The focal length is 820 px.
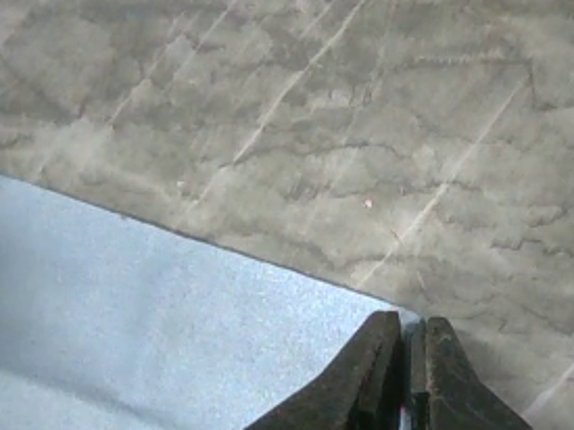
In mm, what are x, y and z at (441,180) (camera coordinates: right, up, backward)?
(28, 6, -149)

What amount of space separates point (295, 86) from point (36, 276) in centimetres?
6.5

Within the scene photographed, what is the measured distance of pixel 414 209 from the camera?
0.151 meters

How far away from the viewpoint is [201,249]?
0.164m

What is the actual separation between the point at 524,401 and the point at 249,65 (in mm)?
82

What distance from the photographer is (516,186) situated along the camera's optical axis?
0.145 m

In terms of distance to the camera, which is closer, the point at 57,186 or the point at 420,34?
the point at 420,34

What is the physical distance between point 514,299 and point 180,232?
6.6cm

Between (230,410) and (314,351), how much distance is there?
0.81 inches

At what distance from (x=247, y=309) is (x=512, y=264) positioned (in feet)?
0.169

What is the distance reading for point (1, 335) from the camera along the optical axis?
0.178m

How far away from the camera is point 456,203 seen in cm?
14.9

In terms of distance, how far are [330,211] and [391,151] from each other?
0.64 inches

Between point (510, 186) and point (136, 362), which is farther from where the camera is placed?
point (136, 362)

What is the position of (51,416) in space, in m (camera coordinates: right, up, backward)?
(-0.047, -0.041, -0.175)

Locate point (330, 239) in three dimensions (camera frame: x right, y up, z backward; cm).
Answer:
(0.9, -0.5, -15.6)

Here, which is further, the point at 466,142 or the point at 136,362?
the point at 136,362

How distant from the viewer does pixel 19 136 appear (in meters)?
0.175

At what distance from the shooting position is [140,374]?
169 mm

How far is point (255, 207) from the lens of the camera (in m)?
0.161

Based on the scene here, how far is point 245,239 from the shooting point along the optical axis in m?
0.161
